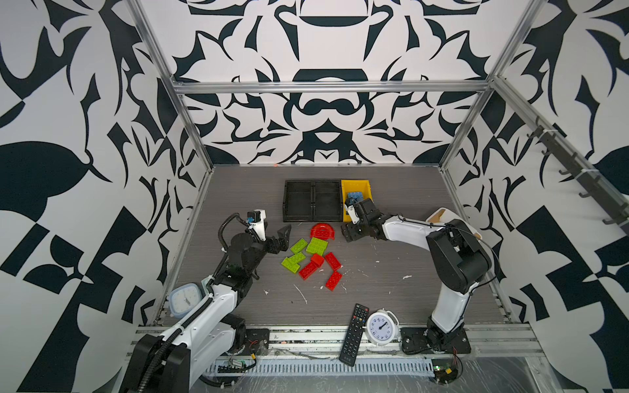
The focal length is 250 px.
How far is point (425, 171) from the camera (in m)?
1.26
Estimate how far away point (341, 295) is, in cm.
85.2
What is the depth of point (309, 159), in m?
1.28
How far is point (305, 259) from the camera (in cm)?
92.5
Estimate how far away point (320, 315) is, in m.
0.81
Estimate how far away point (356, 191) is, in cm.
111.0
